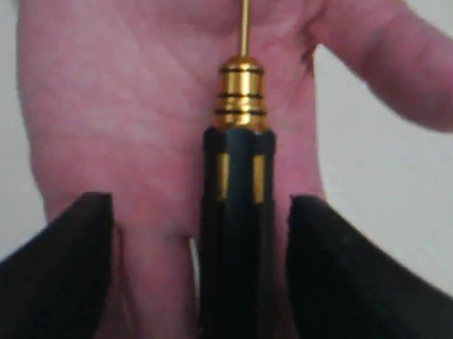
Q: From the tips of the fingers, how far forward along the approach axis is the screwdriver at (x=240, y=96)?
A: 7mm
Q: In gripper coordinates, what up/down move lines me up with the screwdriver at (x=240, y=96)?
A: up by 31mm
